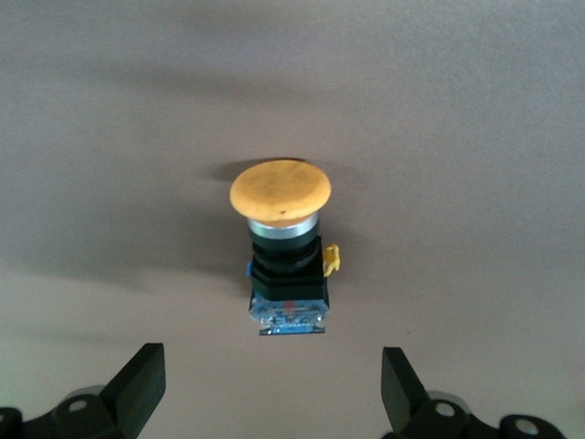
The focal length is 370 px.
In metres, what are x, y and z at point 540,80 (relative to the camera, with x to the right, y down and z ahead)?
(0.093, -0.052, 0.138)

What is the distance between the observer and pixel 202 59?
13.6cm

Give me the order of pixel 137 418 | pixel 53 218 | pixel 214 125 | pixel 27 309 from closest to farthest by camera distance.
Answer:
pixel 137 418, pixel 214 125, pixel 53 218, pixel 27 309

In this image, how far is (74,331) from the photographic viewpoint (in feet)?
0.719

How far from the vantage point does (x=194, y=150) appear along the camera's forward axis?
0.156 meters

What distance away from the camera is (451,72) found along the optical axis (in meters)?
0.137

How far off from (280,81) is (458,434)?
12.7cm

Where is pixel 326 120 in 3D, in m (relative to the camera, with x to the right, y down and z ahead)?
(0.014, -0.039, 0.148)

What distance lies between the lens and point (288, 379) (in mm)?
242

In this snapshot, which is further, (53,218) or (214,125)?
(53,218)

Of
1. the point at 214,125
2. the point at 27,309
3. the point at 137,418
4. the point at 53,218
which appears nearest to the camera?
the point at 137,418

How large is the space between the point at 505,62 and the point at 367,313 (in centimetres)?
13.7

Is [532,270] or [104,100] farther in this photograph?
[532,270]

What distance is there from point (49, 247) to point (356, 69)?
16.8 centimetres

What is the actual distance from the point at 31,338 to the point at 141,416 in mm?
142

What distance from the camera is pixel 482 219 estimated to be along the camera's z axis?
0.563 feet

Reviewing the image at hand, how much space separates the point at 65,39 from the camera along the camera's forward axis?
0.437ft

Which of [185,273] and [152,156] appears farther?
[185,273]

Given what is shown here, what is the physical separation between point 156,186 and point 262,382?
0.153 metres

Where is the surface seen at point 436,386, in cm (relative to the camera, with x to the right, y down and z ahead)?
(9.7, 11.2, 24.4)

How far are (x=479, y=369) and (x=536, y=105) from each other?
17.1cm

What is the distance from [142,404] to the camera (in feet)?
0.421

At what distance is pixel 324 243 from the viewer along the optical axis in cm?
18.2
